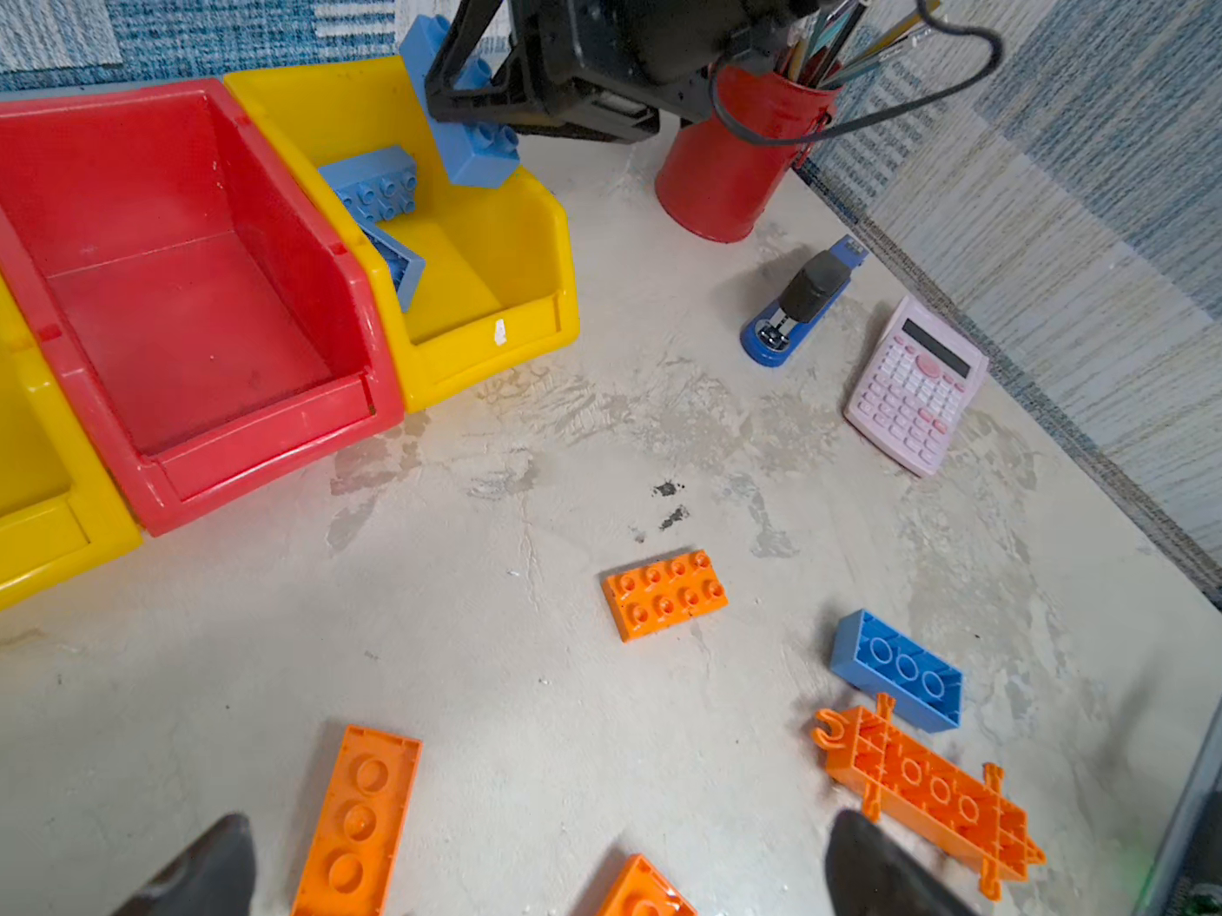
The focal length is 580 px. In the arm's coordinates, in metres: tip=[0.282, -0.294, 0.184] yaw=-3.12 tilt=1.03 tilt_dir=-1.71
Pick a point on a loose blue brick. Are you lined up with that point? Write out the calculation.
Loose blue brick: pixel (898, 669)
Spot straight below the gripper: (429, 865)
Gap right in the picture ≈ 0.238 m
Gap up in the picture ≈ 0.082 m
Picture right, in the arm's axes = (cos(yaw), sin(yaw)) = (cos(-3.12), sin(-3.12)) = (-1.000, -0.022)
Picture up, in the arm's axes = (-sin(yaw), cos(yaw)) = (0.022, -1.000)
Move = gap right × picture right + gap up × picture up = 0.238 × (-1.000, -0.022) + 0.082 × (0.022, -1.000) = (-0.236, -0.087) m
Goal = tip + move = (0.282, -0.294) + (-0.236, -0.087) = (0.046, -0.381) m
Distance to move = √((-0.236)² + (-0.087)²) = 0.252 m
Lined up (within 0.02 m)? 0.252 ≥ 0.02, so no
